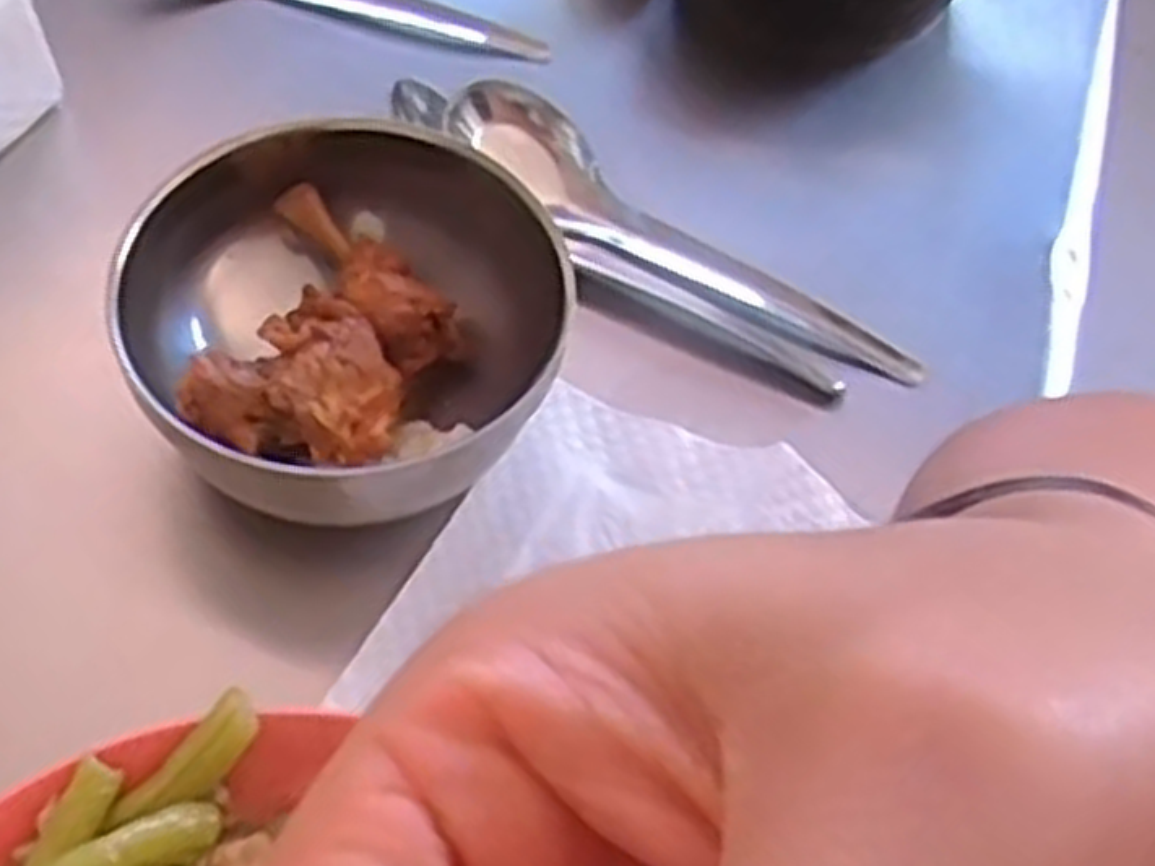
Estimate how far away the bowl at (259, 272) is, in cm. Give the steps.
Edge pixels: (106, 315), (573, 315)
Actual span ≈ 13.5 cm
Span in pixels = 573 - 106 = 467 px
Focal length ≈ 1280 px
Distance from the camera = focal length × actual span / span in pixels = 1280 × 13.5 / 467 = 37.0 cm
